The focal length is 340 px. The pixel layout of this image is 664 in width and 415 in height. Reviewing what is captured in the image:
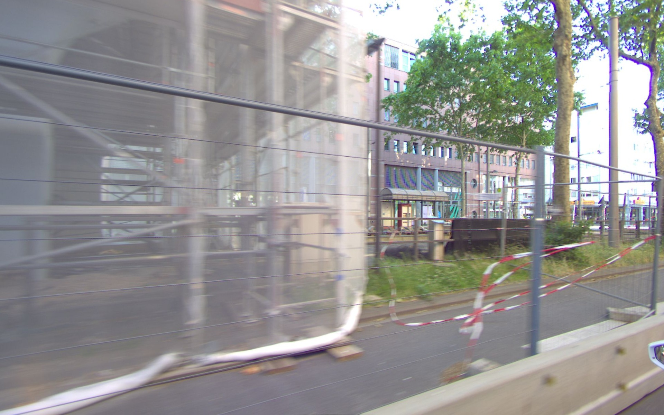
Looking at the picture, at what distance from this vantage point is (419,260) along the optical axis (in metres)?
7.40

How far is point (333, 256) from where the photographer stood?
378cm

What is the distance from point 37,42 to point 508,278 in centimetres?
750

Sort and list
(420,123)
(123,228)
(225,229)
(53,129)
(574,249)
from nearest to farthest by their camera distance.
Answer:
(420,123) < (53,129) < (123,228) < (225,229) < (574,249)

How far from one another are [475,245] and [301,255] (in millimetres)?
4576

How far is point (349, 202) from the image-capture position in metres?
4.98

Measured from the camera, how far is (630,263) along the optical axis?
9327 millimetres

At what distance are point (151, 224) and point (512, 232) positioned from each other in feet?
29.4

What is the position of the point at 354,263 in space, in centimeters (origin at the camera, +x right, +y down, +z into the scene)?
(30, 77, 514)

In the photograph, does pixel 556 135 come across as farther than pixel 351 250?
Yes

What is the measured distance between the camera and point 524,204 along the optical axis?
271cm

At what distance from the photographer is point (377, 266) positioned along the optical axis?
6315mm

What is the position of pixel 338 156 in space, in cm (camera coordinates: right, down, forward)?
(5, -65, 434)

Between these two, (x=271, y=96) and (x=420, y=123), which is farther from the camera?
(x=420, y=123)

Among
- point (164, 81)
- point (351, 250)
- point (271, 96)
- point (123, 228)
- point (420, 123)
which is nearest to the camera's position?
point (164, 81)

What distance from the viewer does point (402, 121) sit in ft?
6.73

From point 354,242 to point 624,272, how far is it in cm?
742

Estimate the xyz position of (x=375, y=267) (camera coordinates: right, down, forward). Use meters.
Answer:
(0.77, 1.04, 6.43)

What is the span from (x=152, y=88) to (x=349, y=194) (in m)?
2.83

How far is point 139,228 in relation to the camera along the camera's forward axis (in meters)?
2.95

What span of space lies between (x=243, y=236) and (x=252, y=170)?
643mm

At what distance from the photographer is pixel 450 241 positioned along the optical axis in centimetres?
862

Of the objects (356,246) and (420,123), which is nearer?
(420,123)
